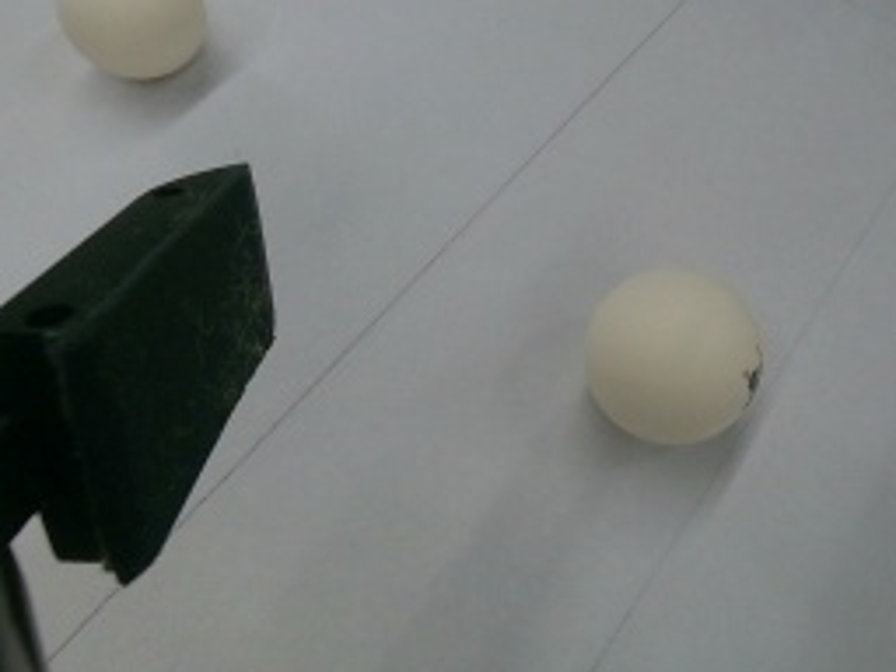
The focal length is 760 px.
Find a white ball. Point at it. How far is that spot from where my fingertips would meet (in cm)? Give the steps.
Where the fingertips would meet: pixel (575, 236), depth: about 10.8 cm
White ball: pixel (673, 355), depth: about 16.0 cm
Forward = object depth - fingertip depth = 16.0 - 10.8 = 5.2 cm
Right of the fingertips: about 2.3 cm
Down from the fingertips: about 2.3 cm
Distance = sqrt(forward^2 + right^2 + down^2) = sqrt(5.2^2 + 2.3^2 + 2.3^2) = 6.1 cm
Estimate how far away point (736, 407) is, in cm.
16.4
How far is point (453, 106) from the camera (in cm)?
23.9
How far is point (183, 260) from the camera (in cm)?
7.8
